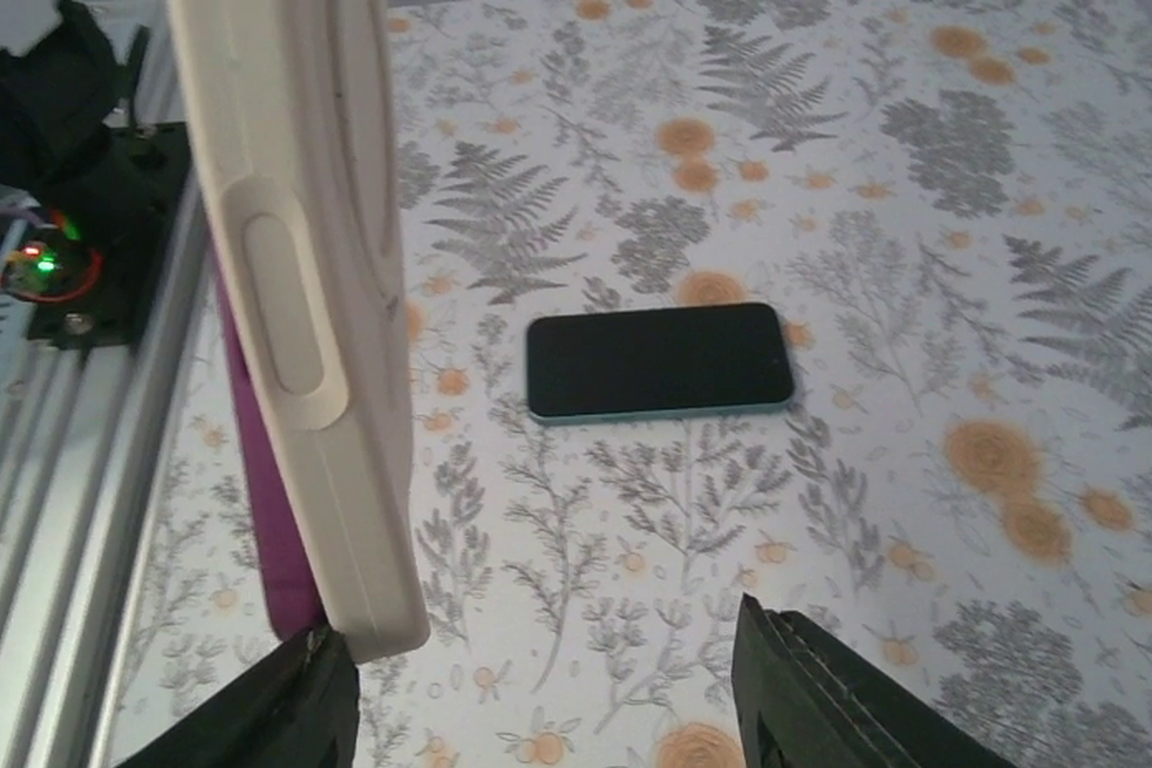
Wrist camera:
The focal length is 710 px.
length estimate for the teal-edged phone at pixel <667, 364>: 5.8 inches
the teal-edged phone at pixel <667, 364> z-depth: 15.7 inches
